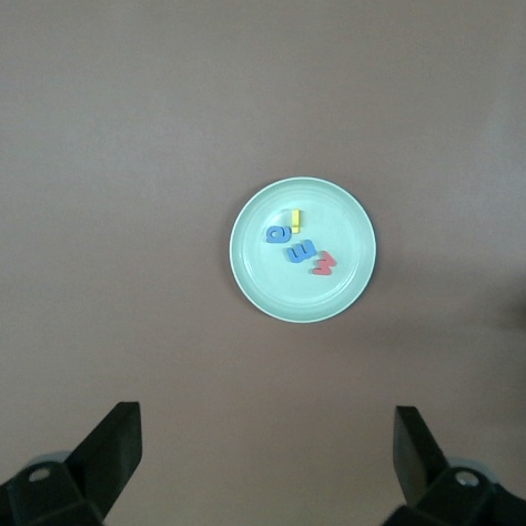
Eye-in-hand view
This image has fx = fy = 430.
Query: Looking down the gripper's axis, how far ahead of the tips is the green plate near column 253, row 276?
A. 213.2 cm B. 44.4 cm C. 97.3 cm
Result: B. 44.4 cm
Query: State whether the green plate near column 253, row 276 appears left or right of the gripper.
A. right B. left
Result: B. left
